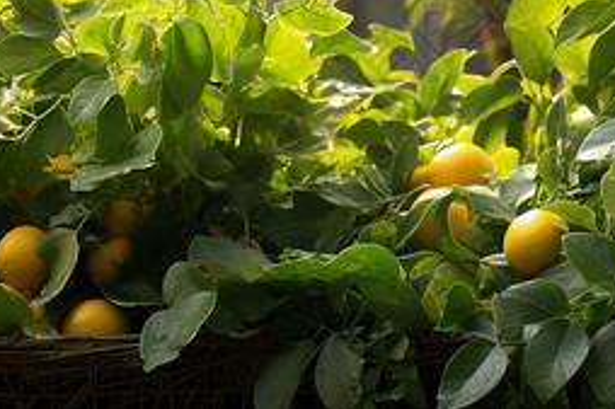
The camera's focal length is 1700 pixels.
longest dimension the green leaf seen at column 177, row 315
Answer in metres. Answer in JSON.
Answer: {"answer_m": 0.1}
Would the glossy leaf seen at column 553, row 356 make it through a 0.03m-wide passage? Answer in JSON.
Answer: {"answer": false}
How far away does the ripe lemon seen at column 20, row 260 sit from the point where this was shot? Answer in metres. Answer in JSON.
Answer: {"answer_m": 1.7}
